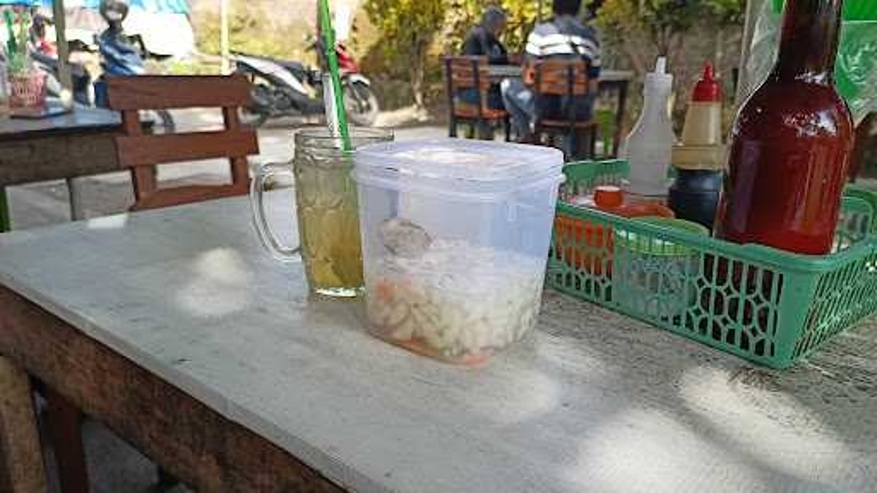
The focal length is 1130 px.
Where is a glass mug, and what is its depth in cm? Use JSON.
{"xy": [321, 211], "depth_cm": 106.7}
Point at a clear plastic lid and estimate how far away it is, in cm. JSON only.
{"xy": [459, 160], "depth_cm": 94.2}
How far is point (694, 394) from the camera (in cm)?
90.7
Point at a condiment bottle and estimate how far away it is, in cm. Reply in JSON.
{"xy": [699, 156], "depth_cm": 110.8}
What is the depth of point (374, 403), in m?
0.886
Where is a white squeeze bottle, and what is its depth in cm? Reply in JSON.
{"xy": [651, 137], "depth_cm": 120.7}
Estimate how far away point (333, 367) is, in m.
0.942
